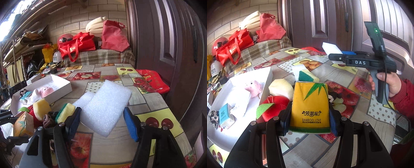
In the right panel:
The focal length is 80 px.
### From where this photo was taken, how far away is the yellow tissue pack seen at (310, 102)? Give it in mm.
99 mm

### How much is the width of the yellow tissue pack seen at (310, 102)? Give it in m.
0.046 m

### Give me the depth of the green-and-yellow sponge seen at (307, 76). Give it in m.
0.206 m

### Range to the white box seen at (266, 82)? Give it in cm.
20.5 cm

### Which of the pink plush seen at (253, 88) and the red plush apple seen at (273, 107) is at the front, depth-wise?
The red plush apple

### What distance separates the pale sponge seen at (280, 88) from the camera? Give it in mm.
151 mm

